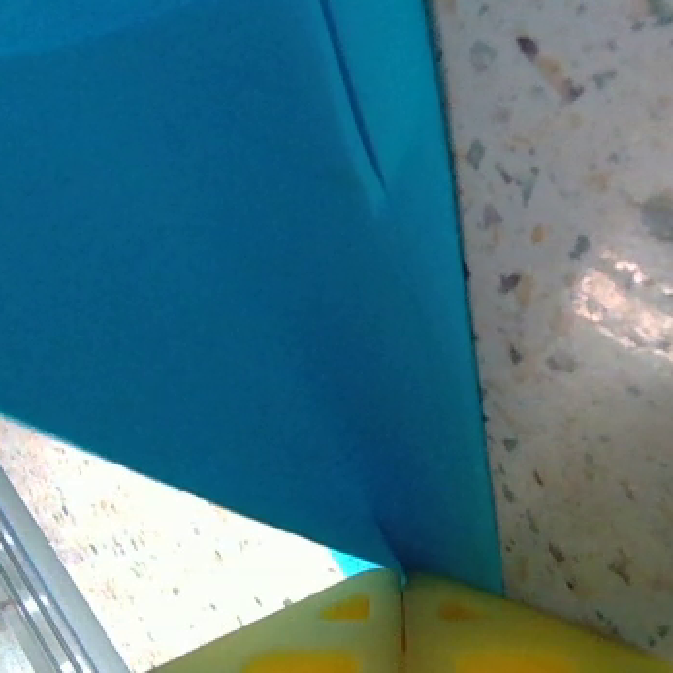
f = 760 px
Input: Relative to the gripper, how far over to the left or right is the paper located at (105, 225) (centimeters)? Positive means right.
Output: -2.9
